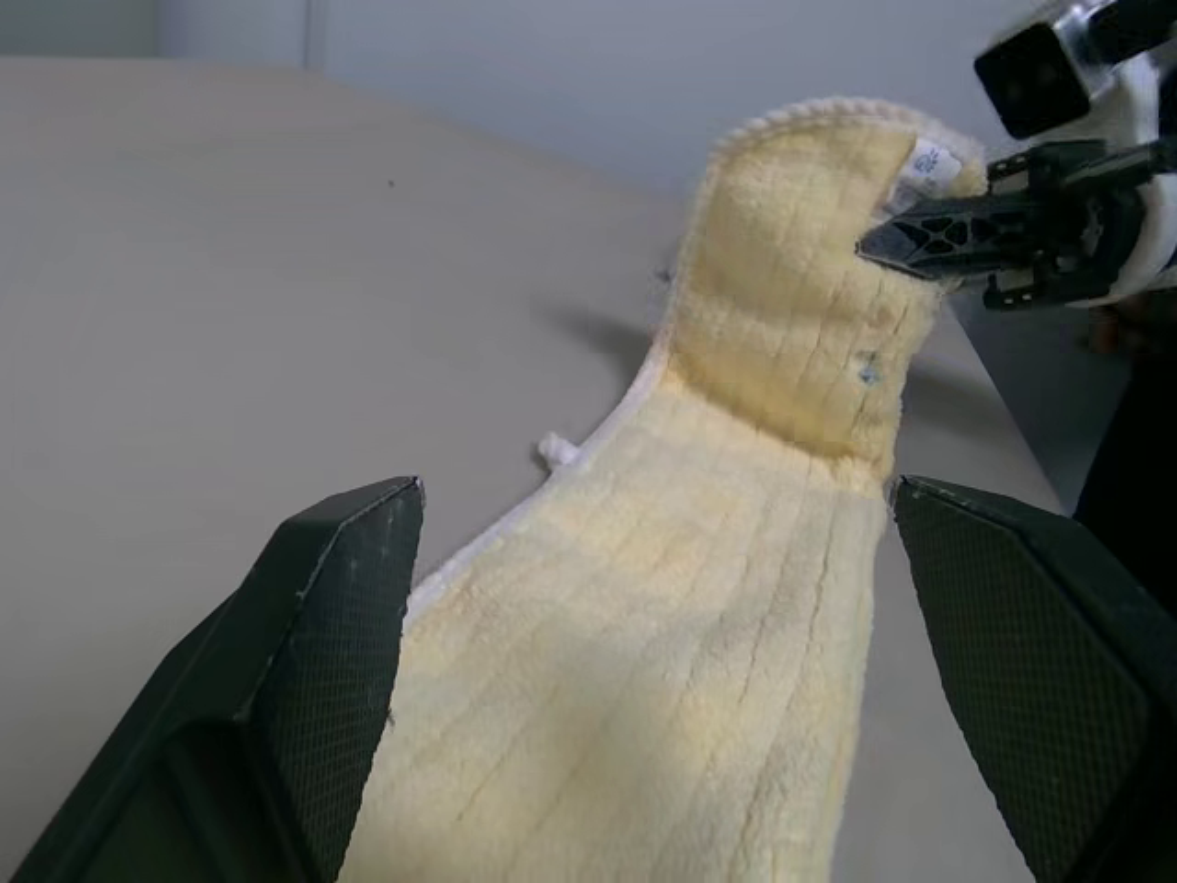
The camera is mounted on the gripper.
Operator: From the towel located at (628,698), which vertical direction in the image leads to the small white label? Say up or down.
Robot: up
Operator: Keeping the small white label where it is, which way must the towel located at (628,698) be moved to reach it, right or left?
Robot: right
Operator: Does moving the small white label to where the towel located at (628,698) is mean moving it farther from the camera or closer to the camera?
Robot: closer
